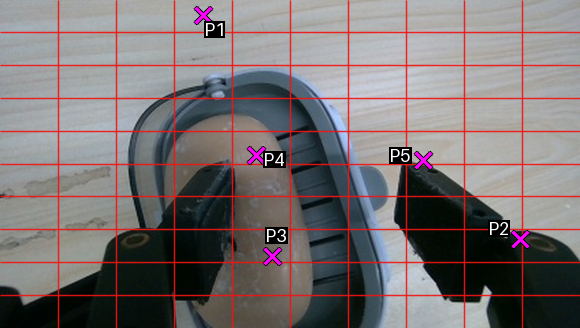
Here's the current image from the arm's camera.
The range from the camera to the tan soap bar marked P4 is 3.9 in.
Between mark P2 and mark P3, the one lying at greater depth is mark P3.
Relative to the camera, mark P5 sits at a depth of 7.8 in.
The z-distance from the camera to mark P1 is 7.1 in.
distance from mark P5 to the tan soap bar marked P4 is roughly 5.6 in
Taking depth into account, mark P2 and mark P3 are 2.6 in apart.
